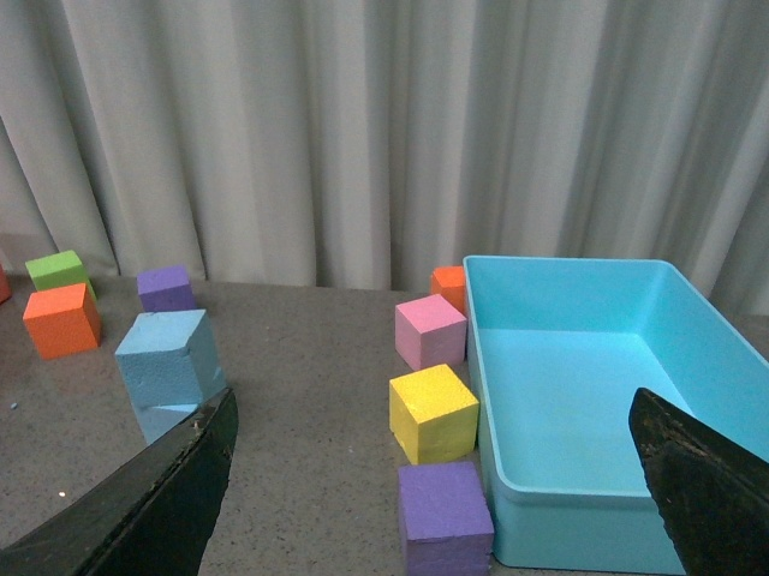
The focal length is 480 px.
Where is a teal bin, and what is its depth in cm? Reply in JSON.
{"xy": [570, 335], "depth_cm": 60.4}
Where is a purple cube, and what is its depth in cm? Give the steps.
Pixel: (447, 528)
Opposite edges: (399, 519), (490, 519)
Span in the image = 490 - 399 = 91 px
True span ≈ 6.1 cm
Depth = focal length · true span / span in the image = 480 · 6.1 / 91 = 32.2 cm
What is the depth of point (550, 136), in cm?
60.1
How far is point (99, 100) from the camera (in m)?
0.570
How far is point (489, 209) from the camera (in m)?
0.706
